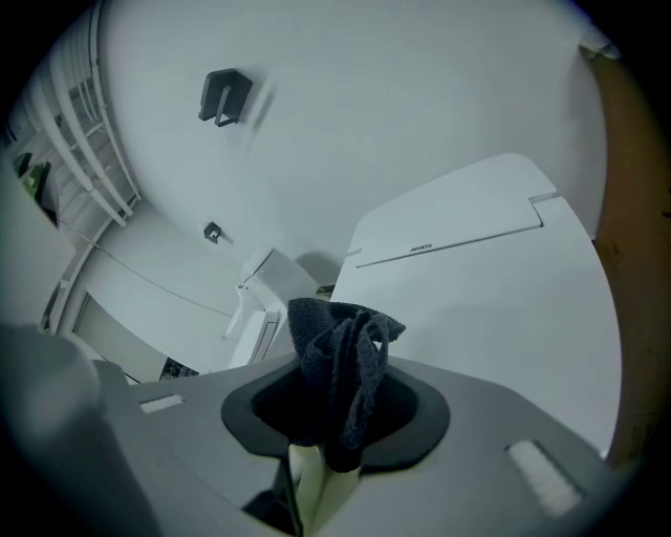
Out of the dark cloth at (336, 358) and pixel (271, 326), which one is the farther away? Pixel (271, 326)
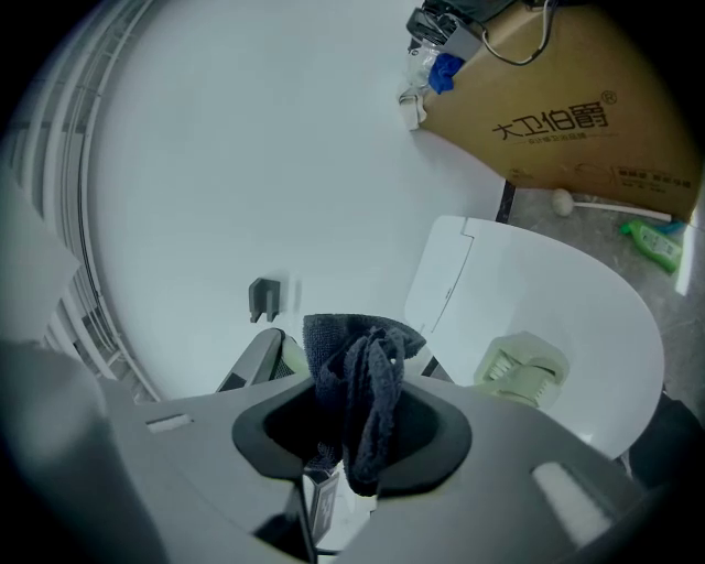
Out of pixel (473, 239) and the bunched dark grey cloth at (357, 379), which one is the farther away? Pixel (473, 239)
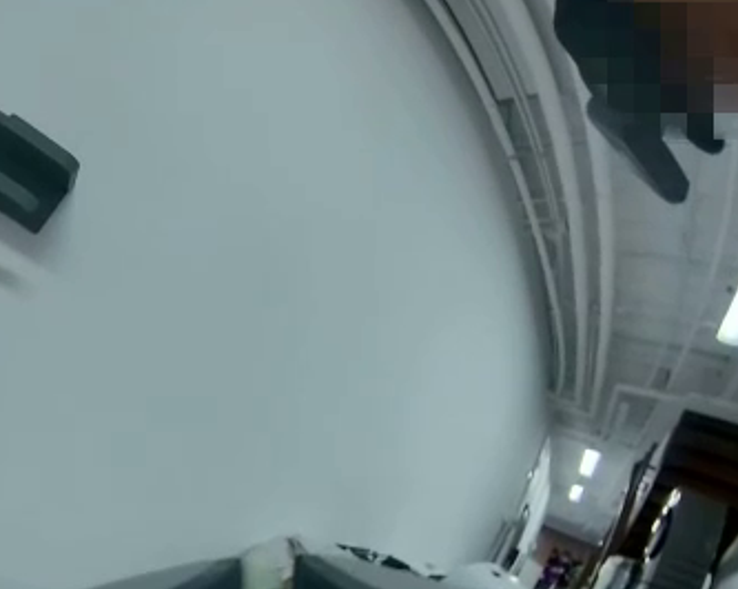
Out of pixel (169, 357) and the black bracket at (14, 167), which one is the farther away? Pixel (169, 357)
